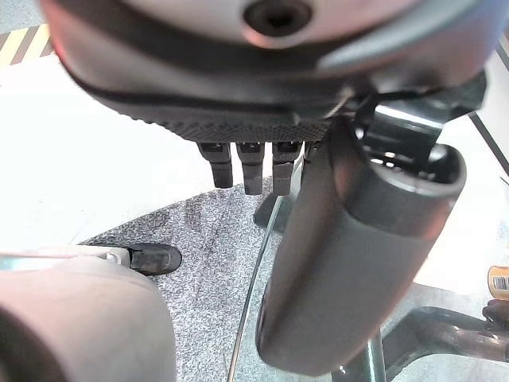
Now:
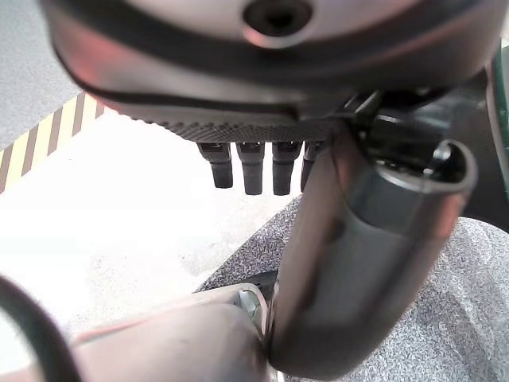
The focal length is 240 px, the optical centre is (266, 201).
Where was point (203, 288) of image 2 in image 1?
[91, 241]
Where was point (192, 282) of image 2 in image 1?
[83, 234]
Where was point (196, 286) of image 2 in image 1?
[84, 237]
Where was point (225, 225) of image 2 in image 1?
[131, 195]
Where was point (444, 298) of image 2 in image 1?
hidden
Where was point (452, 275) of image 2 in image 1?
hidden
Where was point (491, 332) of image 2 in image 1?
hidden
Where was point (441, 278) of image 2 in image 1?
hidden
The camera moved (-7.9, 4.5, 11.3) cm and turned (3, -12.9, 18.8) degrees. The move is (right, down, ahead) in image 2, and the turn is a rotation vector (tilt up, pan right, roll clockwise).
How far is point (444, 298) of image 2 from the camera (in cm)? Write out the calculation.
Match in image 1: hidden, so can't triangulate
Depth ≈ 48.1 cm
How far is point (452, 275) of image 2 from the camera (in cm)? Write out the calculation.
Match in image 1: hidden, so can't triangulate
Depth ≈ 49.7 cm
